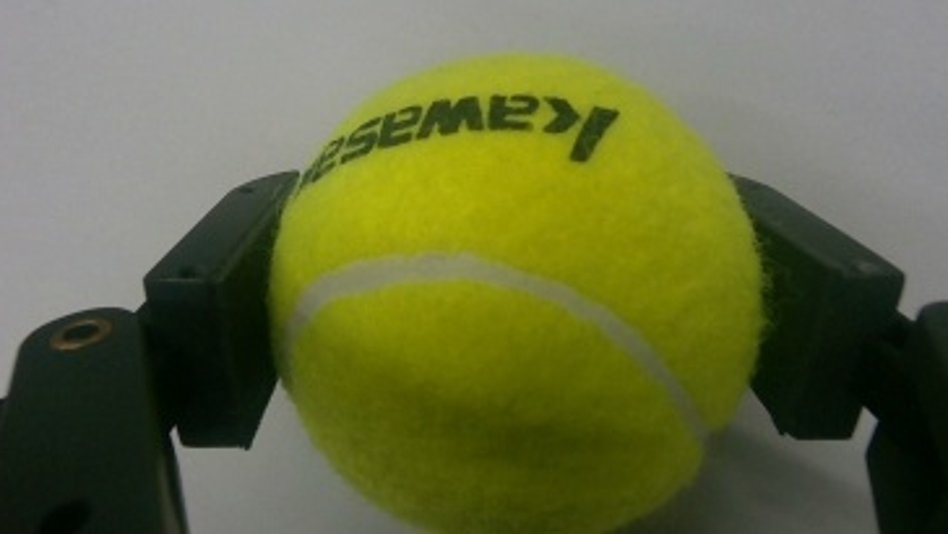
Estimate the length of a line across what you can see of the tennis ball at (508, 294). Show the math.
True size ≈ 6.1 cm
Opposite edges: (272, 294), (759, 294)
Size in the image = 759 - 272 = 487 px
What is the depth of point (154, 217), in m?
0.146
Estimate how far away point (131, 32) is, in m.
0.171
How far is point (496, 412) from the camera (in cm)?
6.1
